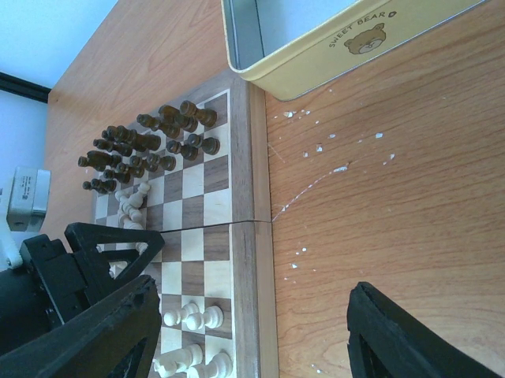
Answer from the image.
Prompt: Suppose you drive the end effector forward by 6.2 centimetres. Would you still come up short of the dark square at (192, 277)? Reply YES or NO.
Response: YES

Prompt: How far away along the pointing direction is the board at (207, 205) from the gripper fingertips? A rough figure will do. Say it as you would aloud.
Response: sixteen centimetres

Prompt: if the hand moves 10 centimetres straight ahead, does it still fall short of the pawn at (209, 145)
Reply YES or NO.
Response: YES

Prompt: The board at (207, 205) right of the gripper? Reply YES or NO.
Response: NO

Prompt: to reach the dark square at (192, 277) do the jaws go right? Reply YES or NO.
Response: NO

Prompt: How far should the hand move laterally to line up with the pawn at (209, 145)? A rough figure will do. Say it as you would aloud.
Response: four centimetres to the left

